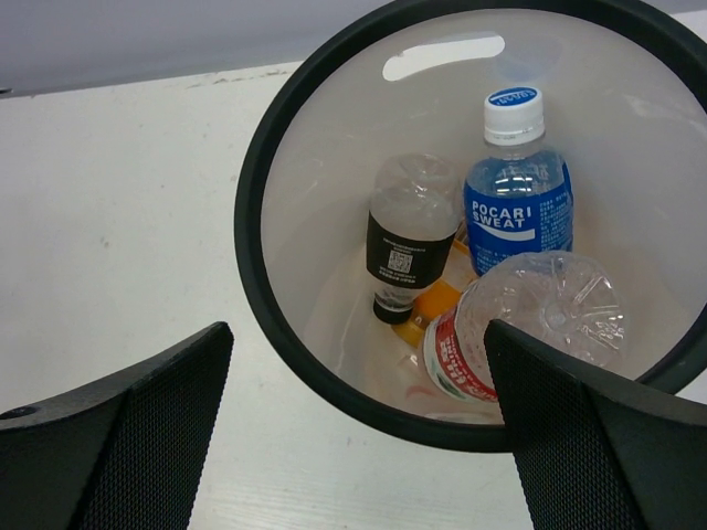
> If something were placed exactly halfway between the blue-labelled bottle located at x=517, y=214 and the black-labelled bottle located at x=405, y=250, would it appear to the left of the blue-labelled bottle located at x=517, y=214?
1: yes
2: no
1: yes
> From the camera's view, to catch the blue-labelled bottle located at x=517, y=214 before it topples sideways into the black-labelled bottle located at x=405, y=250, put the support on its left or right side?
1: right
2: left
2: left
